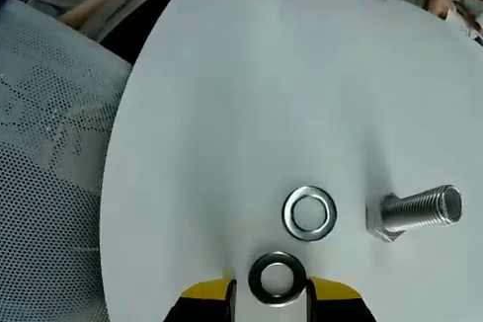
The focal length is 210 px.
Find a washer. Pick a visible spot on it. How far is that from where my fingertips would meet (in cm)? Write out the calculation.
Where the fingertips would meet: at (278, 273), depth ~ 12.8 cm
Washer: at (306, 192), depth ~ 13.7 cm
Ahead = object depth - fingertip depth = 13.7 - 12.8 = 0.9 cm
Right of the fingertips ~ 1.9 cm
Down from the fingertips ~ -5.3 cm
Total distance = sqrt(ahead**2 + right**2 + down**2) = sqrt(0.9**2 + 1.9**2 + (-5.3)**2) = 5.7 cm
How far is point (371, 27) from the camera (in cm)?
18.1
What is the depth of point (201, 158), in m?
0.146
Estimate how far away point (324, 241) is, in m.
0.131
